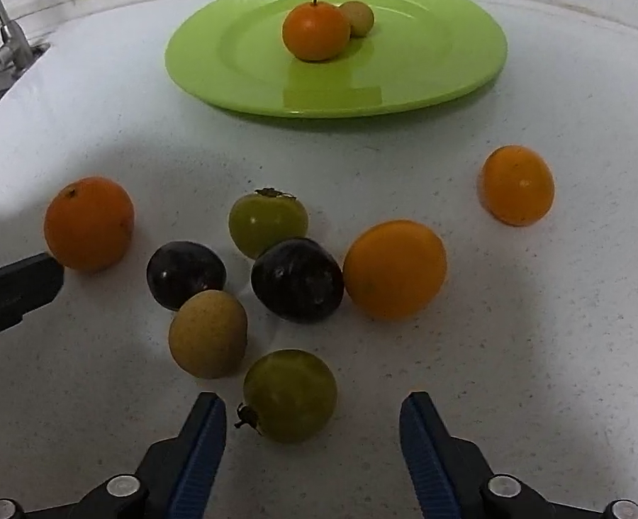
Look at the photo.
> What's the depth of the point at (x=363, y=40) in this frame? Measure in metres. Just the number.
0.265
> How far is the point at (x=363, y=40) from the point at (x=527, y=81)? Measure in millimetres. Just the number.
111
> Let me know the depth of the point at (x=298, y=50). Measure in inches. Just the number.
9.5
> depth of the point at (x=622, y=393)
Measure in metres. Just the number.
0.128
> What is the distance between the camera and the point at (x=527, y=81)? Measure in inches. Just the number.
9.5
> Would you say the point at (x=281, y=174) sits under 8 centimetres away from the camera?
No.
